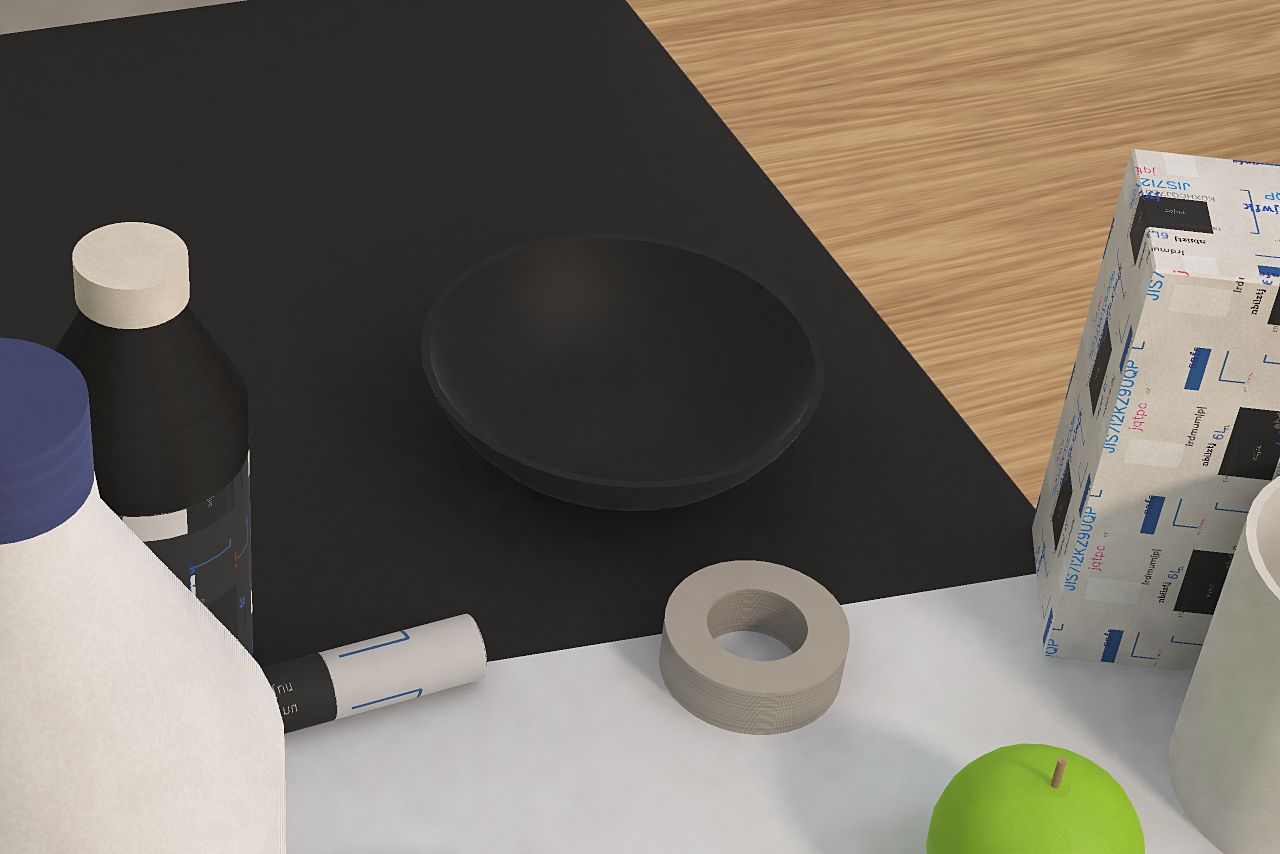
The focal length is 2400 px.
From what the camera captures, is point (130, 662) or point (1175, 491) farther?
point (1175, 491)

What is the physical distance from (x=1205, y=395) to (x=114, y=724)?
41.9 cm

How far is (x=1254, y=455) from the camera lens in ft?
2.368

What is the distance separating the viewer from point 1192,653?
776 millimetres

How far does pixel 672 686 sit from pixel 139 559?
0.381 meters

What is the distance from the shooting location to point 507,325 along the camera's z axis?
859 millimetres

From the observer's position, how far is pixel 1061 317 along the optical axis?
6.577 ft

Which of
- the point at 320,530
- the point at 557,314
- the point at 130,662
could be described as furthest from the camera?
the point at 557,314

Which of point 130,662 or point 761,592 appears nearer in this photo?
point 130,662

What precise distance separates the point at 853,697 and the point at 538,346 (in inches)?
7.37

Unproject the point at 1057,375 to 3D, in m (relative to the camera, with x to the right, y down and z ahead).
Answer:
(0.338, -0.042, 1.944)

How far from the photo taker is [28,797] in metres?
0.372

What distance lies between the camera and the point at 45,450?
352mm

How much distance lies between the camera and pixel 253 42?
1023 mm

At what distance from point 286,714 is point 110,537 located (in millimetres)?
343

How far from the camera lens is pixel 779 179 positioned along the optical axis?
2124 millimetres

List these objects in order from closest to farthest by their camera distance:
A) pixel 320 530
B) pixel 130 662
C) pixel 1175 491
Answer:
pixel 130 662
pixel 1175 491
pixel 320 530

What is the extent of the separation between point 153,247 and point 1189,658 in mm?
360

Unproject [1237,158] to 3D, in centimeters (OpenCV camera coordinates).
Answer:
(55.3, -24.8, 221.8)

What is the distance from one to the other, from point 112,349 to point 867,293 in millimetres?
1413

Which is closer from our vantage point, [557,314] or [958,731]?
[958,731]

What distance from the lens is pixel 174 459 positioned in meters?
0.645

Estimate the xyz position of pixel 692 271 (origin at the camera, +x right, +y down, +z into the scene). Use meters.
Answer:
(0.019, -0.056, 0.871)
